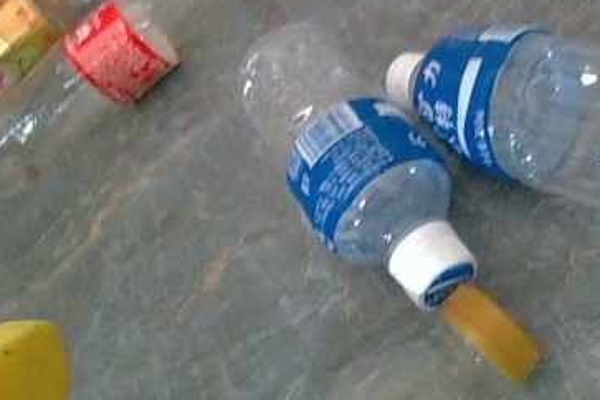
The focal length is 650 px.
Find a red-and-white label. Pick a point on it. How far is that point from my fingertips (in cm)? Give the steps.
Where the fingertips would meet: pixel (387, 351), depth ≈ 9.3 cm
Red-and-white label: pixel (104, 47), depth ≈ 41.8 cm
Ahead = object depth − fingertip depth = 41.8 − 9.3 = 32.5 cm
Right of the fingertips ≈ -18.2 cm
Down from the fingertips ≈ -7.5 cm
Straight-line distance = √(ahead² + right² + down²) = √(32.5² + (-18.2)² + (-7.5)²) = 38.0 cm
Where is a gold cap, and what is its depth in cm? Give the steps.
Pixel: (480, 319)
Opposite edges: (453, 294), (532, 368)
Size in the image = √((532 − 453)² + (368 − 294)²) = 108 px
Actual size ≈ 4.0 cm
Depth = focal length × actual size / size in the image = 650 × 4.0 / 108 = 24.1 cm
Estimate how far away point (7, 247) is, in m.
0.444
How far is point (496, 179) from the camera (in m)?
0.307
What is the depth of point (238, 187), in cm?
37.8
